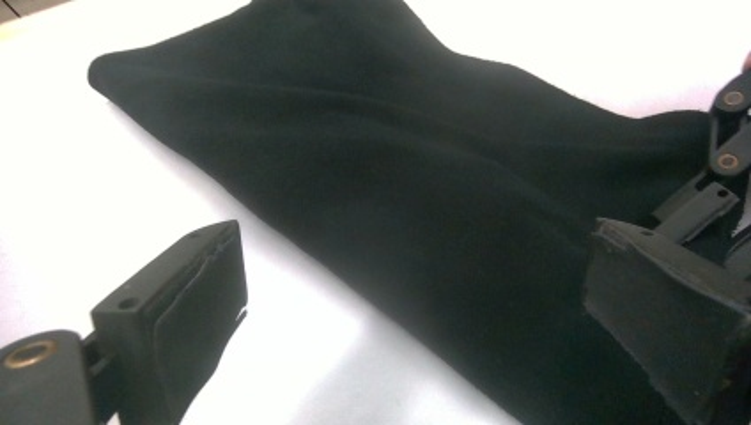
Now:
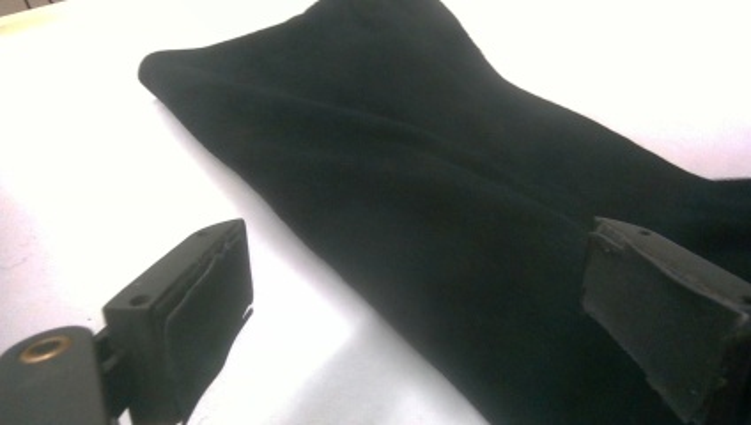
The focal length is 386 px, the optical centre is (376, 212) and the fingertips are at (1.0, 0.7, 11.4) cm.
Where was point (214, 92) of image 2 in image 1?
[165, 88]
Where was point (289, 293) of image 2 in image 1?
[284, 293]
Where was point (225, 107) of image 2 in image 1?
[180, 101]
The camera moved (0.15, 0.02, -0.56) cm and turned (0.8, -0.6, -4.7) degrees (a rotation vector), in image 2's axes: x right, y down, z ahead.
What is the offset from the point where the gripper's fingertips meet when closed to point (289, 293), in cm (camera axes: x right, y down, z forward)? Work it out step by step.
Match in image 1: (284, 293)
Lens distortion: small
Corrected for the turn = (284, 293) rotated by (-0.8, 0.6, 4.7) degrees = (281, 291)
Shift in x = 281 - 289 = -8 px, too small to triangulate
Depth ≈ 16.3 cm
Right of the camera = (x - centre x) × depth / focal length = (289 - 376) × 16.3 / 386 = -3.7 cm
Down from the camera = (y - centre y) × depth / focal length = (293 - 212) × 16.3 / 386 = 3.4 cm
Offset = (right, down, depth) - fingertips = (-3.7, 3.4, 16.3) - (1.0, 0.7, 11.4) = (-4.7, 2.7, 4.9) cm
Between the fingers? no
